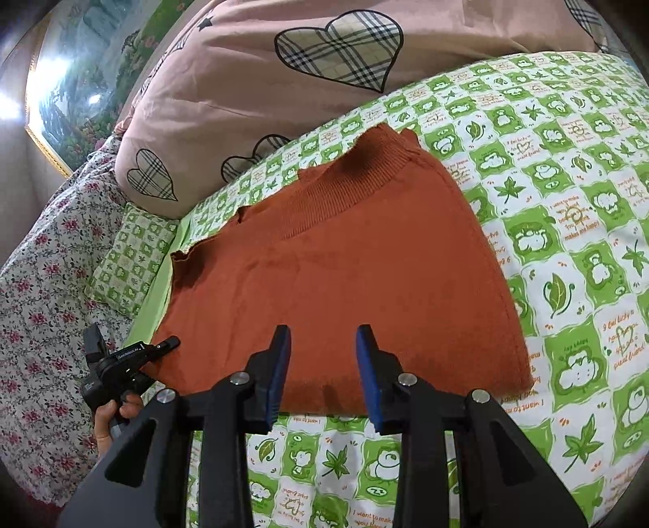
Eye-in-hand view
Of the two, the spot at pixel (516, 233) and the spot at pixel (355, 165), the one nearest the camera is the spot at pixel (516, 233).
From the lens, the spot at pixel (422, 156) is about 8.3 inches away.
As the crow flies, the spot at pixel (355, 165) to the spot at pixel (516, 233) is 6.9 inches.
